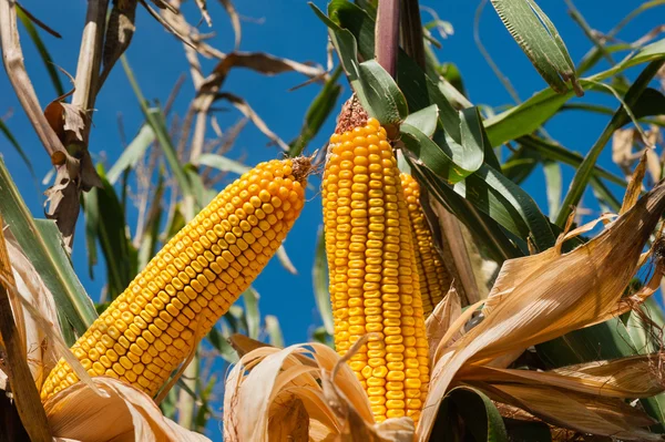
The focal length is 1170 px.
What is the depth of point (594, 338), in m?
0.716
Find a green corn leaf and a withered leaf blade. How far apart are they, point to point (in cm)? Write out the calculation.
Green corn leaf: pixel (160, 133), depth: about 113.4 cm
Withered leaf blade: pixel (265, 64), depth: about 119.7 cm
Offset in the image plane: about 12.4 cm
Depth offset = 119.7 - 113.4 = 6.3 cm
Distance = sqrt(offset in the image plane^2 + depth offset^2) = sqrt(12.4^2 + 6.3^2) = 13.9 cm
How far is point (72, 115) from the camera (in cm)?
82.2
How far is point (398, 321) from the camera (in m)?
0.665
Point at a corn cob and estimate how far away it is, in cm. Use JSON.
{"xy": [374, 268], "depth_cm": 66.9}
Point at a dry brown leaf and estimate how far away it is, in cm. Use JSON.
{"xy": [443, 319], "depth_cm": 70.8}
